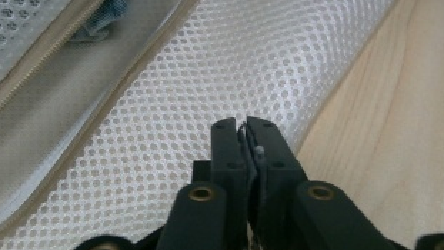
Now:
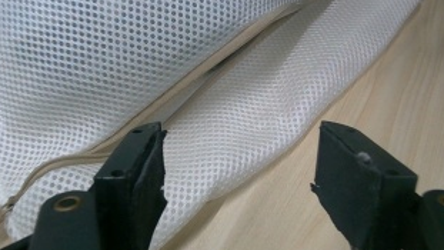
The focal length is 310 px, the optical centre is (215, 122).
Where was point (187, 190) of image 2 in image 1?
out of view
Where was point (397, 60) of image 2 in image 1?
[442, 3]
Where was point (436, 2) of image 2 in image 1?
out of view
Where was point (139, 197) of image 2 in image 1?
on the gripper
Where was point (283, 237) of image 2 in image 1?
out of view
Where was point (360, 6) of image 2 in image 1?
out of view
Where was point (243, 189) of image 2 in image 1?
out of view
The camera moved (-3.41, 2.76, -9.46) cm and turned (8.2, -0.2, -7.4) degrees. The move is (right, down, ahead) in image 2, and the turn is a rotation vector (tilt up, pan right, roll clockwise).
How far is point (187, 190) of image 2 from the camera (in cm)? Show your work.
In image 1: out of view, so can't triangulate
Depth ~ 17.0 cm
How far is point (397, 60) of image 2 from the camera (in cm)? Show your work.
In image 1: (442, 3)
Lens distortion: small
Without the rotation = (442, 3) rotated by (-8.2, 0.2, 7.4) degrees = (446, 80)
Parallax in x = 446 - 397 = 49 px
Pixels from centre = 446 - 215 = 231 px
Depth = (focal length * move right - pixels from centre * move ahead) / parallax = (310 * (-3.41) - 231 * (-9.46)) / 49 = (-1057.1 - (-2185.26)) / 49 = 1128.16 / 49 = 23.0 cm
